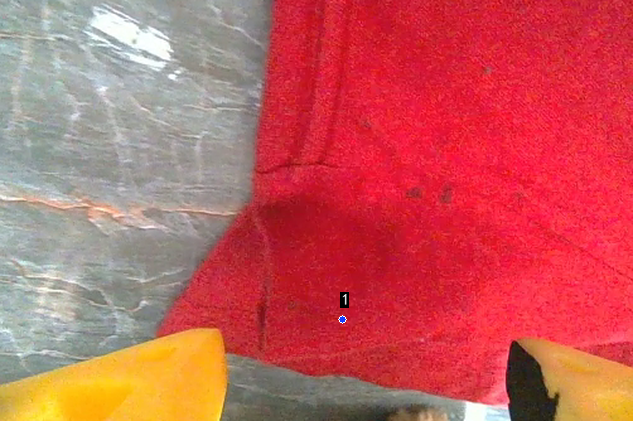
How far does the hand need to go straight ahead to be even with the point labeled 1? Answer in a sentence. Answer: The forward distance from the fingertips along the approach axis to the point labeled 1 is 5.1 cm.
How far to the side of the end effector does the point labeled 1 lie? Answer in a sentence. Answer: Compared with the fingertips, the point labeled 1 sits off to the side by 0.7 cm to the left.
